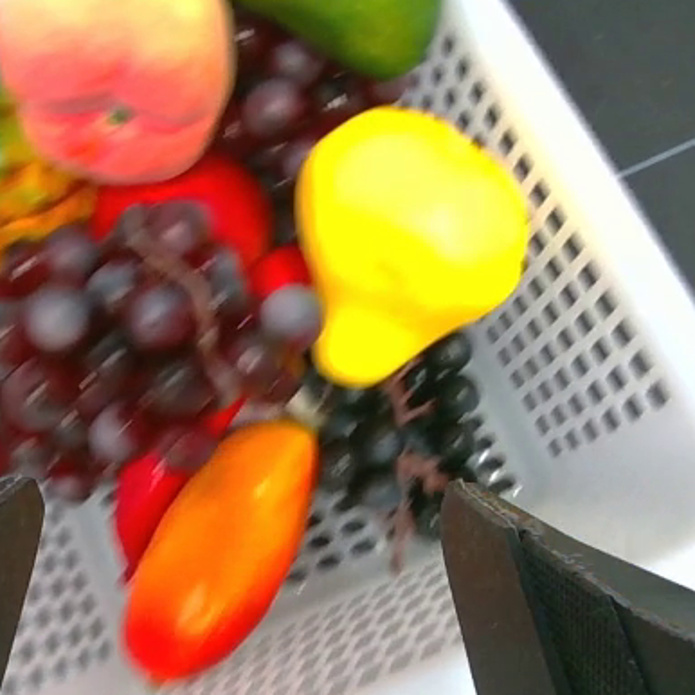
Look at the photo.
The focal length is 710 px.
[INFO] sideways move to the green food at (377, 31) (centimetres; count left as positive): -4.2
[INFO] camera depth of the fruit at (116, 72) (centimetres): 21.1
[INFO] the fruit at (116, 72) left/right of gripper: left
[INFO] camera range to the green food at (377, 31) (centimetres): 22.1
